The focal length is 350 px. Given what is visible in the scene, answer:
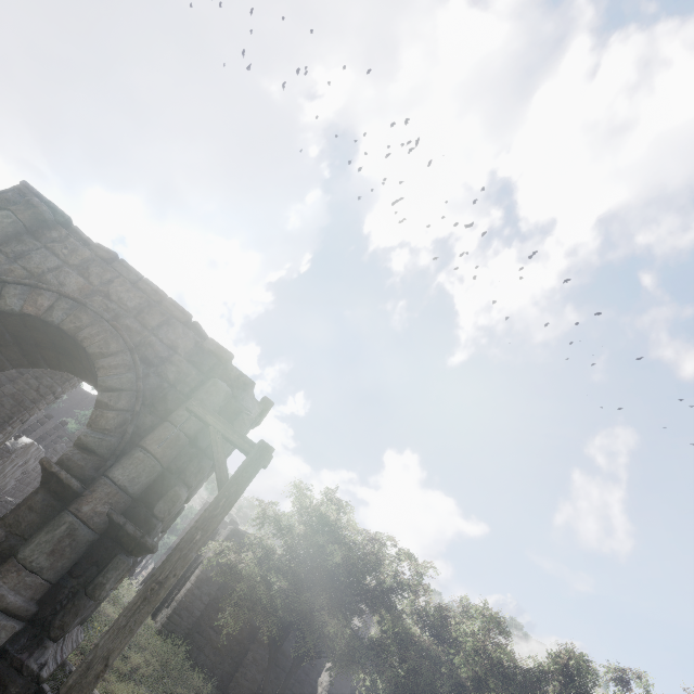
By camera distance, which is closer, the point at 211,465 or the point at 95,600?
the point at 95,600

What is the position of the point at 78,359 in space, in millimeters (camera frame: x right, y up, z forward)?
(-5973, -278, 7723)

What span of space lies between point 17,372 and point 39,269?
454 inches

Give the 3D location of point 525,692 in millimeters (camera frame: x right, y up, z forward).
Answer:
(6048, -11710, 11766)

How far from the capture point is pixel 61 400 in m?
46.7

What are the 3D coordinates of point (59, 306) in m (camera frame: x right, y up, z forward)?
(-5.79, 0.82, 6.98)

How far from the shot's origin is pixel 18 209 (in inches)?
289

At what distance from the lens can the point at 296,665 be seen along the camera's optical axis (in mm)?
13336

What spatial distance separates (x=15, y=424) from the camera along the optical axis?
584 inches

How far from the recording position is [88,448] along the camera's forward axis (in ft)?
19.9

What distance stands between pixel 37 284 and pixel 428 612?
21.5 metres

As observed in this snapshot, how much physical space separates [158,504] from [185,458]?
2.90ft

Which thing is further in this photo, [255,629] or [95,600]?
[255,629]

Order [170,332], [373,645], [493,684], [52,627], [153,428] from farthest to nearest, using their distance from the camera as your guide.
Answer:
[373,645] > [493,684] > [170,332] > [153,428] > [52,627]

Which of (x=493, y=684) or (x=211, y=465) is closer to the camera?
(x=211, y=465)

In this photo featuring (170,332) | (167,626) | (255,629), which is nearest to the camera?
(170,332)

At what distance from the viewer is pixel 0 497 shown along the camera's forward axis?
13.2 metres

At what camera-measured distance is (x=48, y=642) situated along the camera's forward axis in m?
4.84

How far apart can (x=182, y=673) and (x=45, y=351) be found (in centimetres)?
1352

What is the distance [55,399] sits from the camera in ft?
52.6

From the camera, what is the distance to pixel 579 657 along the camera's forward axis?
11.8 meters

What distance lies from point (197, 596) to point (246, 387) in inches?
684

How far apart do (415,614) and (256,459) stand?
19.9 meters
